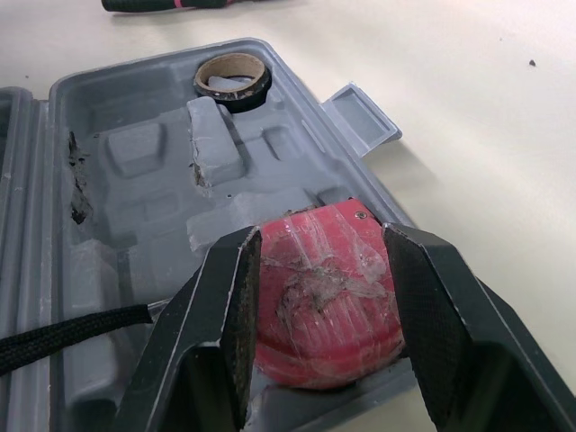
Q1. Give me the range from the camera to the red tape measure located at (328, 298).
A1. about 100 millimeters

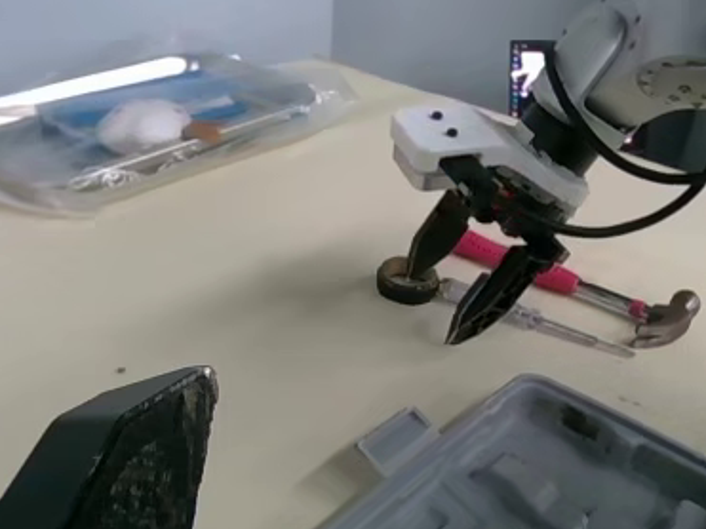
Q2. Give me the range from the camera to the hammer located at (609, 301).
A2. about 474 millimeters

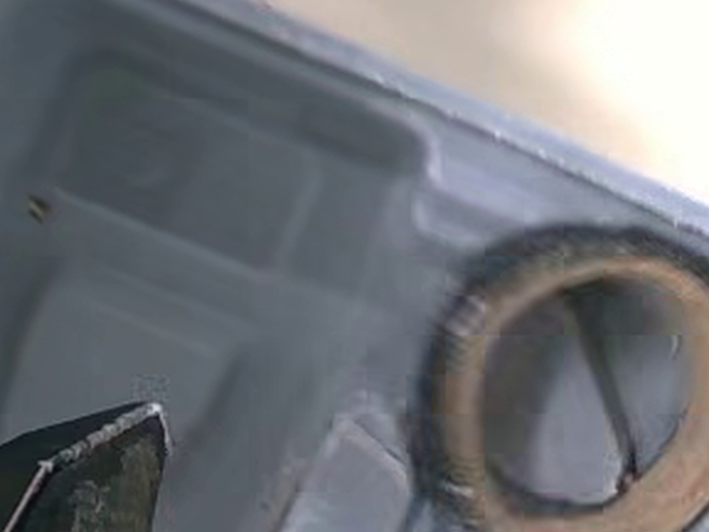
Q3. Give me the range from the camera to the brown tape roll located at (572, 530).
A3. about 120 millimeters

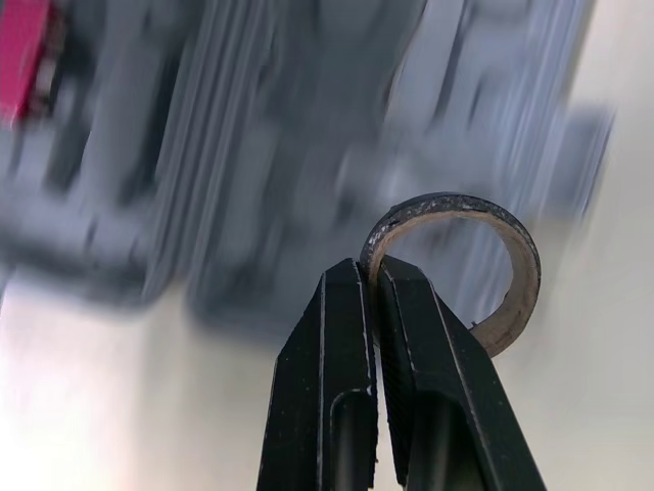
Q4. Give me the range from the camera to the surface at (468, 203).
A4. about 80 millimeters

